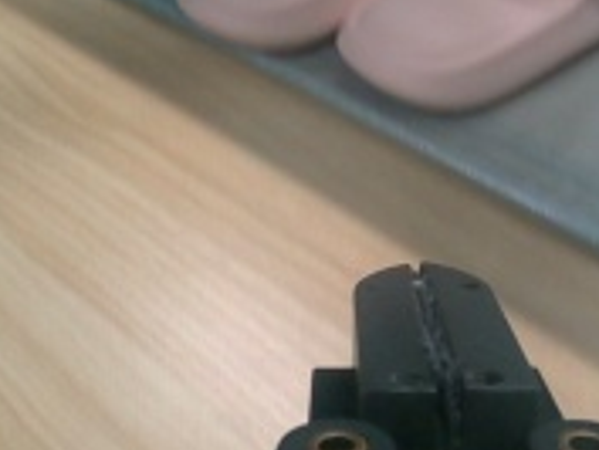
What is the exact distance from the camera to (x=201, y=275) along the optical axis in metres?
0.305

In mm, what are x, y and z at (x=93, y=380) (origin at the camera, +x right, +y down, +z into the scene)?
(-77, 59, 280)

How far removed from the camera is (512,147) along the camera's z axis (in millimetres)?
326

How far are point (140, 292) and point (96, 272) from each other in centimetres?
2.4

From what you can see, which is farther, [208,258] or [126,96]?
[126,96]

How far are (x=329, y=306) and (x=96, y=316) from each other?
94 millimetres

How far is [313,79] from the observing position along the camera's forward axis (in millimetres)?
371

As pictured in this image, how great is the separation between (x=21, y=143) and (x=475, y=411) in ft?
1.114

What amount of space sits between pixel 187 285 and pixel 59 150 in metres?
0.113

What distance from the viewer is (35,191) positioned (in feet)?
1.152

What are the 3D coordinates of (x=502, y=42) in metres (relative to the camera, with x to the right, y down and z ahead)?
(0.092, -0.082, 0.333)

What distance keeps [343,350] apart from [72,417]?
0.335 ft

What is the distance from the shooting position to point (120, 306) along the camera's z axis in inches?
11.86

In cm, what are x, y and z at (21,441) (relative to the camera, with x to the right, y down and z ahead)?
(-9.9, 7.8, 26.7)

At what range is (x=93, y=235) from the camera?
0.328 meters

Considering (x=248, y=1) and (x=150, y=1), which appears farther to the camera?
(x=150, y=1)

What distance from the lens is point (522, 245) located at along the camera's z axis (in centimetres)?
29.4

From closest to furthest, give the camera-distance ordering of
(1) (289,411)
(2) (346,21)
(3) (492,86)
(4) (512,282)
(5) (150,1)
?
(1) (289,411), (4) (512,282), (3) (492,86), (2) (346,21), (5) (150,1)

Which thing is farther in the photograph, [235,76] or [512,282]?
[235,76]

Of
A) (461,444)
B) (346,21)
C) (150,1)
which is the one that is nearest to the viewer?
(461,444)

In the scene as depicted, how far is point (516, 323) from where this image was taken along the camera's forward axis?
0.888ft

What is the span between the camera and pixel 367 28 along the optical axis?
1.162ft

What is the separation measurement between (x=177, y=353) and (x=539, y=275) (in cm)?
14.4
